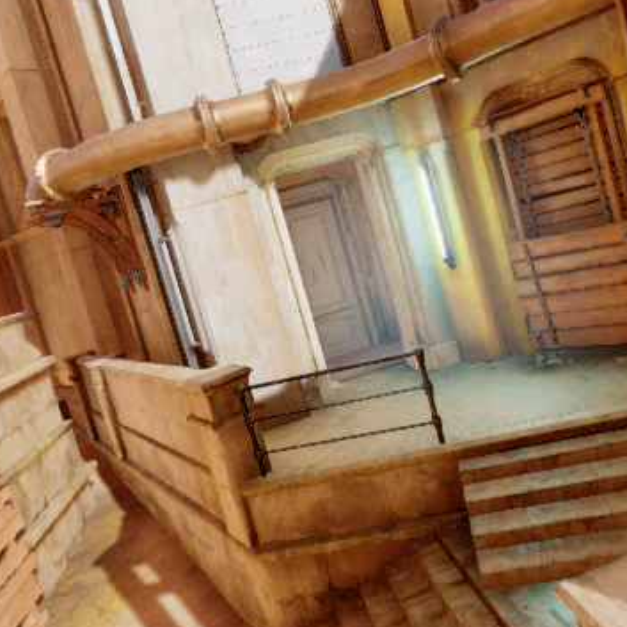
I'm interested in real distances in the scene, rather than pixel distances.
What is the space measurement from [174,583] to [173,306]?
13.2 ft

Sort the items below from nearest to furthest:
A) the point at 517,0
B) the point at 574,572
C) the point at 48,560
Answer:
the point at 574,572 < the point at 517,0 < the point at 48,560

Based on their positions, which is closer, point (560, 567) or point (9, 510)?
point (560, 567)

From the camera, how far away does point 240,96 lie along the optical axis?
6.87m

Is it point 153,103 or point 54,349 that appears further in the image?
point 54,349

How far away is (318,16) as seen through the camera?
7.56 meters

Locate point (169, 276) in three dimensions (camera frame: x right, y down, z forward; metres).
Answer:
(-1.90, -0.52, 7.56)

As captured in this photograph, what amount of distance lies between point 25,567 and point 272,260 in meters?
5.27

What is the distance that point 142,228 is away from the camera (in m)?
7.65

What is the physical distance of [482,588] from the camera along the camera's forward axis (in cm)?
464

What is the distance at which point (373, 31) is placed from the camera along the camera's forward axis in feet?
25.2

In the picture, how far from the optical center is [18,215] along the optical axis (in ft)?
54.3

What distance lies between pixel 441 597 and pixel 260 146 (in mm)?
5609

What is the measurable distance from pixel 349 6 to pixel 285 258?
363cm

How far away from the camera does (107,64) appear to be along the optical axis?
293 inches

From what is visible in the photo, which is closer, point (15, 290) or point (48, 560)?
point (48, 560)

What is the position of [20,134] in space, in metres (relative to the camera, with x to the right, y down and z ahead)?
(-7.68, -4.76, 14.81)

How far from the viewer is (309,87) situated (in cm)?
687

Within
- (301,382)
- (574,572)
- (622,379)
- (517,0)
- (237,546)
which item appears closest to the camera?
(574,572)

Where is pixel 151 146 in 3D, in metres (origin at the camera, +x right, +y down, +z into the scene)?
(-1.94, -2.03, 6.77)

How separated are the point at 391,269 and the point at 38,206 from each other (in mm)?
4985

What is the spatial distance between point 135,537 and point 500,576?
7047mm

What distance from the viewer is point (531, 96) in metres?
7.00
